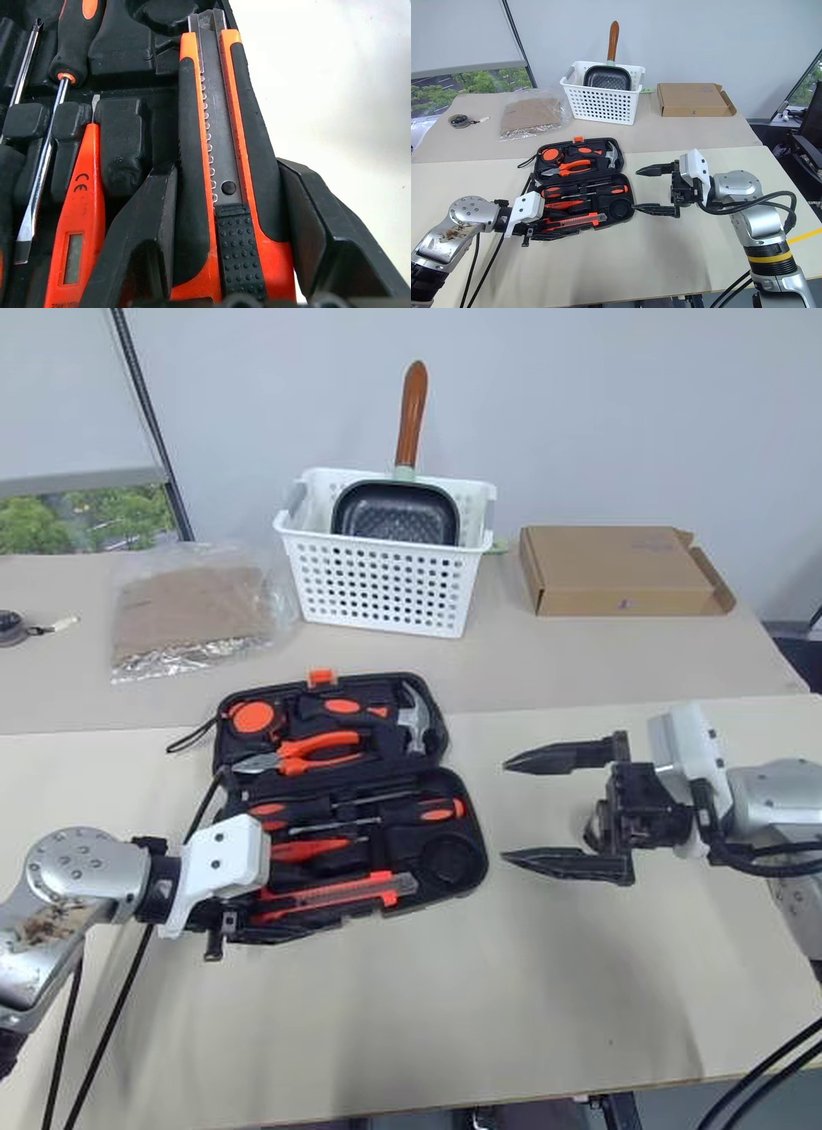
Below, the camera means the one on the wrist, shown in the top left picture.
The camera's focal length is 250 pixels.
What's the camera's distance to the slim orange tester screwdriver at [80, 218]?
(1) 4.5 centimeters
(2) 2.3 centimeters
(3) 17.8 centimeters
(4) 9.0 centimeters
(4)
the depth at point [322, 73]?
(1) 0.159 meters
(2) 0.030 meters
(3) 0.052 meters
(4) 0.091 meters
(1)
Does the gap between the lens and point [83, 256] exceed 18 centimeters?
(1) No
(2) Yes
(1)
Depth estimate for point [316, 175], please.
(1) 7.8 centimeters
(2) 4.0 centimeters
(1)
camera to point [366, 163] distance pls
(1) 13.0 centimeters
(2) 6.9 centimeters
(1)
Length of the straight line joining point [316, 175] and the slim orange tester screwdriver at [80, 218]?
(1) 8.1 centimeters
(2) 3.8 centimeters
(1)
